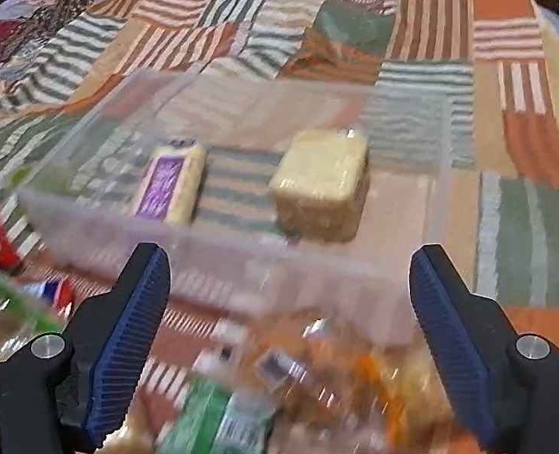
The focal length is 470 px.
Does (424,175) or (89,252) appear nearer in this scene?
(89,252)

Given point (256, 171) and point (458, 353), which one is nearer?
point (458, 353)

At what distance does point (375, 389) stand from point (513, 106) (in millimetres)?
414

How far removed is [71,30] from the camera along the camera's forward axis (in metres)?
0.65

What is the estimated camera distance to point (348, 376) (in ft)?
0.69

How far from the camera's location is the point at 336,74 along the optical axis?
570mm

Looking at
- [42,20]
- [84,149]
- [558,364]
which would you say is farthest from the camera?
[42,20]

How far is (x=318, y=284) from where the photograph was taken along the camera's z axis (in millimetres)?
235

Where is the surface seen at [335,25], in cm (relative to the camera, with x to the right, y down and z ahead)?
(7.9, -27.8, 60.8)

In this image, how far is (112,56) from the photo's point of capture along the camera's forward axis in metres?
0.63

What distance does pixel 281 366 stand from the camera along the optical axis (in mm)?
216

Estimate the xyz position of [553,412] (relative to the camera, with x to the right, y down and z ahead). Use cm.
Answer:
(4.3, 3.2, 6.3)

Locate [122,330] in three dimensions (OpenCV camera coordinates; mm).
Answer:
(-31, 21, 88)

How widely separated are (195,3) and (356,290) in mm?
618

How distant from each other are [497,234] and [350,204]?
0.347 ft

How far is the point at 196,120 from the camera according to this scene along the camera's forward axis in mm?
431

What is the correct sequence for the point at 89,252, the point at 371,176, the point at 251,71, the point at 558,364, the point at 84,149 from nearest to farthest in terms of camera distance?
the point at 558,364 < the point at 89,252 < the point at 84,149 < the point at 371,176 < the point at 251,71

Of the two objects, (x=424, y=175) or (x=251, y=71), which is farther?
(x=251, y=71)

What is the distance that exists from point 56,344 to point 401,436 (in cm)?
16.5

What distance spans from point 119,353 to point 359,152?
26.6 centimetres

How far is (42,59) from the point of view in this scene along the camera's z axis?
610 mm

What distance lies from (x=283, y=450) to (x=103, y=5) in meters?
0.74

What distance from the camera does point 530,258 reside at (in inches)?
10.97
